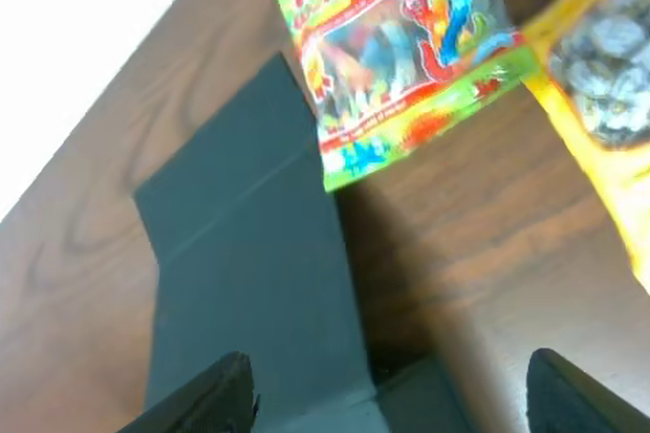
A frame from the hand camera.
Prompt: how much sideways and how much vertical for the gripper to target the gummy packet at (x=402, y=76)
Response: 0.009 meters to the right, 0.043 meters up.

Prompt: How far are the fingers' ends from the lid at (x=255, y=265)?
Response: 0.225 meters.

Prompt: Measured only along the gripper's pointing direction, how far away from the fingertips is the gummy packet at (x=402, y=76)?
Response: 0.200 meters.

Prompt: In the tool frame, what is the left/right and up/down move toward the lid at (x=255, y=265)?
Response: 0.090 meters to the left, 0.080 meters down.

